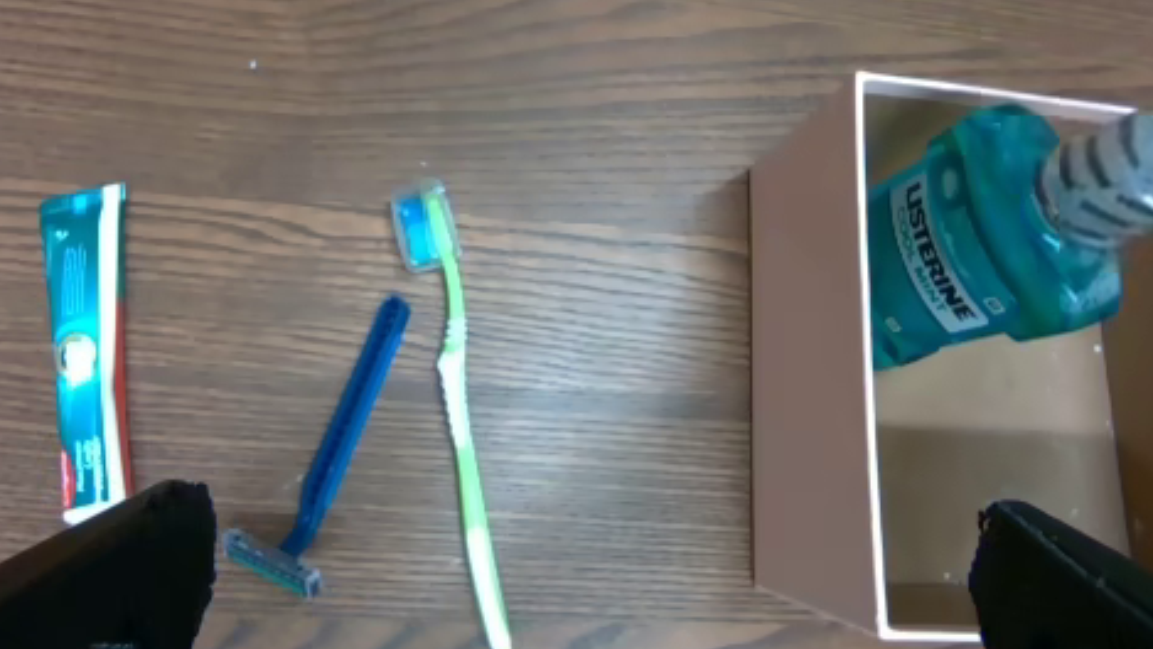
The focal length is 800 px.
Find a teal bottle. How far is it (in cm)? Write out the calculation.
Position in the image: (999, 222)
Opposite edges: (1015, 106), (1060, 332)
Span in the image = √((1060 - 1015)² + (332 - 106)²) = 230 px
Physical span ≈ 7.2 cm
Distance from the camera = focal length · physical span / span in the image = 800 · 7.2 / 230 = 25.0 cm
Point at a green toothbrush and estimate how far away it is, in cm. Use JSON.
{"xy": [421, 210], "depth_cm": 33.4}
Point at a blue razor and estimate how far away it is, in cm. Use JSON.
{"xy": [274, 561], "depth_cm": 28.4}
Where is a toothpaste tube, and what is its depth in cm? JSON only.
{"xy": [82, 217], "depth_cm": 30.9}
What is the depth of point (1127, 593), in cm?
7.0
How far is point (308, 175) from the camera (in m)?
0.339
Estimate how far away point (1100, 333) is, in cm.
38.8
